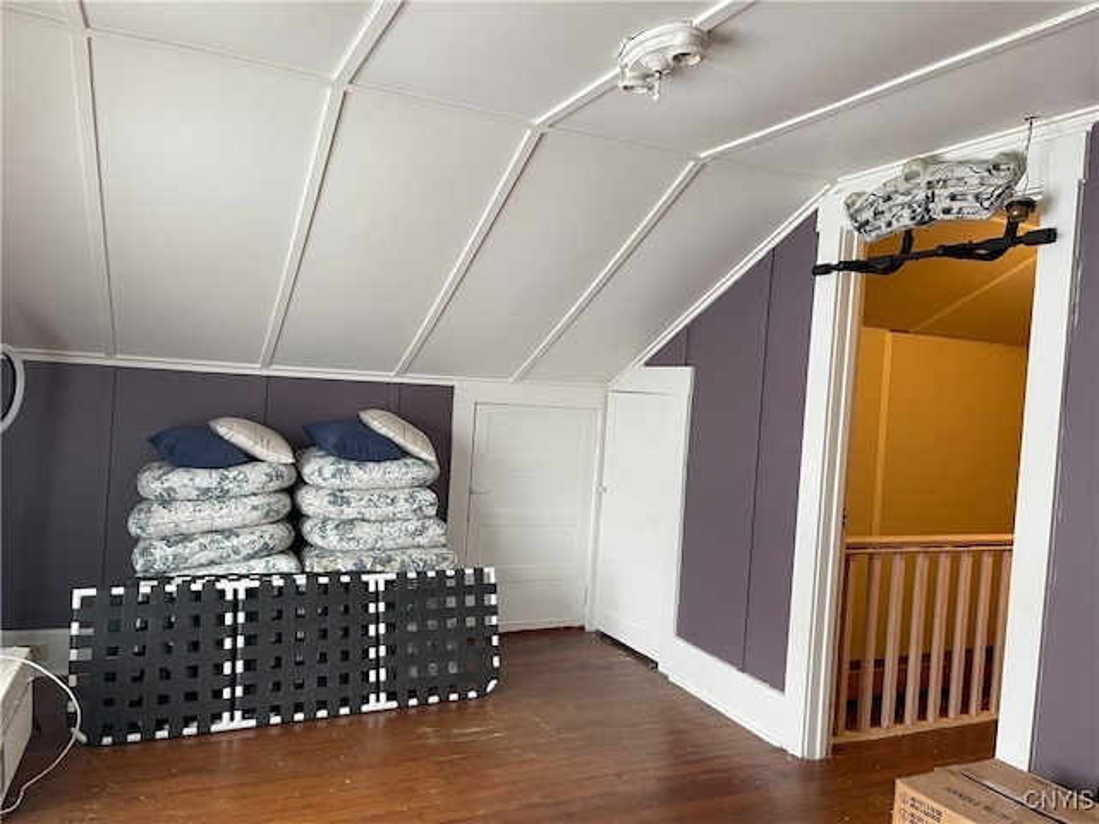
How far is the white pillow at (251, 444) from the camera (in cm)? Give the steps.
Endpoints: (213, 419), (294, 462)
True size ≈ 43.2 cm
Size in the image = sqrt((294 - 213)^2 + (462 - 419)^2) = 92 px
Focal length ≈ 850 px
Depth = focal length * true size / size in the image = 850 * 43.2 / 92 = 399.1 cm
